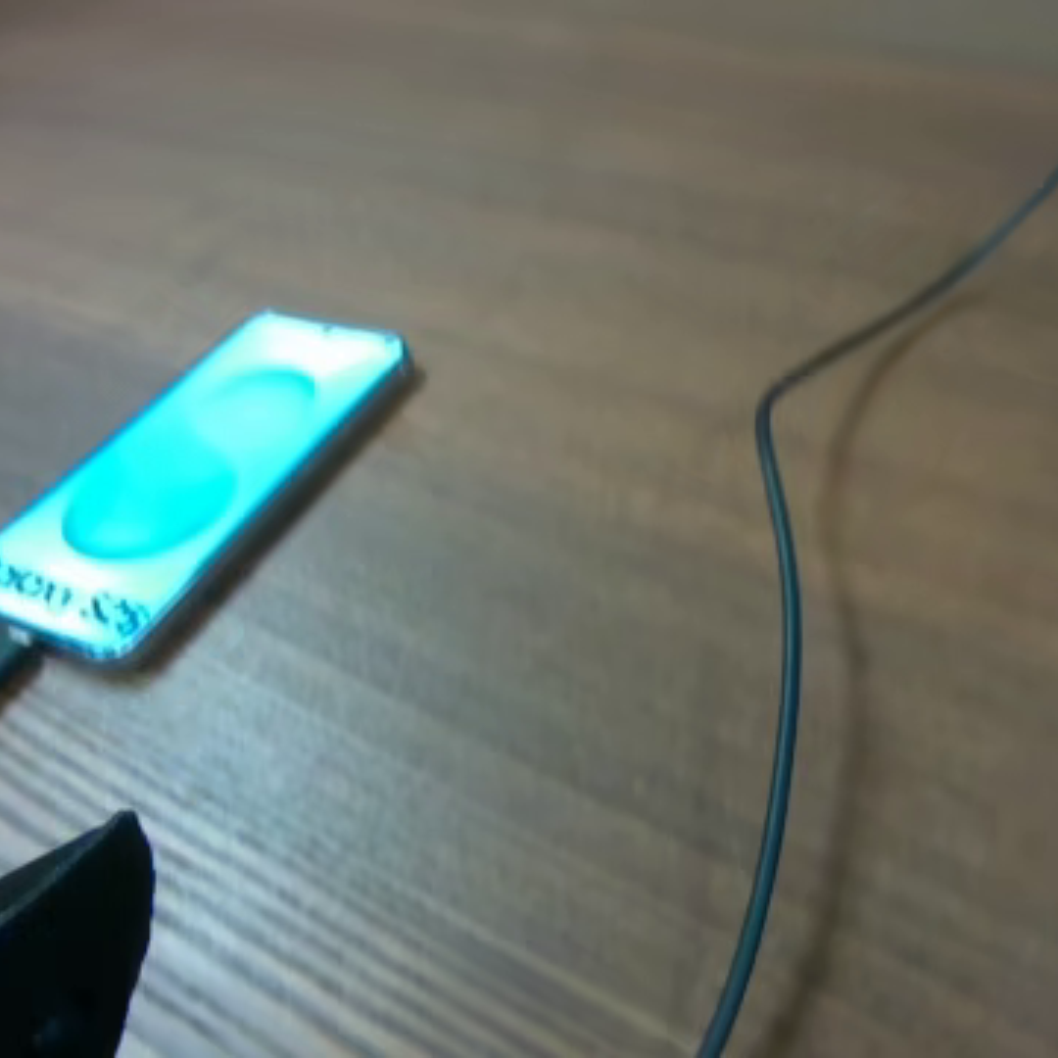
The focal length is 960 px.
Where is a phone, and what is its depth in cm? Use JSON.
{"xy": [86, 571], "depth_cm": 25.7}
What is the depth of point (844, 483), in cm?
28.2
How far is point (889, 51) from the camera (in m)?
0.521
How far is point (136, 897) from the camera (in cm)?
9.2
